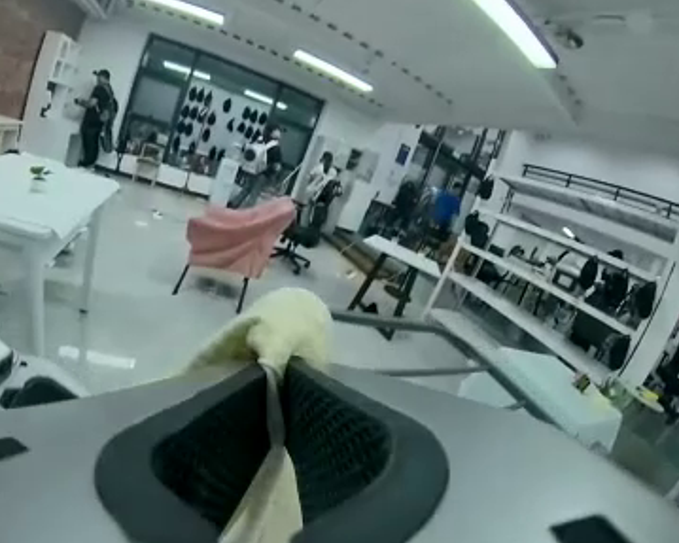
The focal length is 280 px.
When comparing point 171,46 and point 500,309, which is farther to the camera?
point 171,46

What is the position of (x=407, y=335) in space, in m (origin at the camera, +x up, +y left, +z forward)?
(-0.660, -0.698, 2.972)

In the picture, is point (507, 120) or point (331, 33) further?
point (507, 120)

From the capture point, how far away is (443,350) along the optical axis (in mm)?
2971

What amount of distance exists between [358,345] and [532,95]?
10.690ft

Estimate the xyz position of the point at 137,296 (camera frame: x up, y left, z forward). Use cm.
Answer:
(-21.3, 134.0, 163.5)

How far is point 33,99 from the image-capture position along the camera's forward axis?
1.936 meters

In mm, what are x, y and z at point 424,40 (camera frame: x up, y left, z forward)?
(2355, -1010, 2417)

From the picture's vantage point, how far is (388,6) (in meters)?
2.005

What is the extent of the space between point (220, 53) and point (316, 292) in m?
4.351

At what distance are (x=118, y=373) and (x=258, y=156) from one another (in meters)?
3.452

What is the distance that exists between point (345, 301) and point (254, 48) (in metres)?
4.517

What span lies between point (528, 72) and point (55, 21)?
19.252ft

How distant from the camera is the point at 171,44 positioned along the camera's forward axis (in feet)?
10.872

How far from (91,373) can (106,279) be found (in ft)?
2.873

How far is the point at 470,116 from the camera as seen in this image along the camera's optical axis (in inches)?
148.87

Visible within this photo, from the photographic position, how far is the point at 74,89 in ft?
8.993

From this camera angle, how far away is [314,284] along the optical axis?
10.578 ft

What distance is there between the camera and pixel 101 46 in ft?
8.703

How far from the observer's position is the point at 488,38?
78.83 inches

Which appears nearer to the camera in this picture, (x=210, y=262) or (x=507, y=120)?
(x=210, y=262)
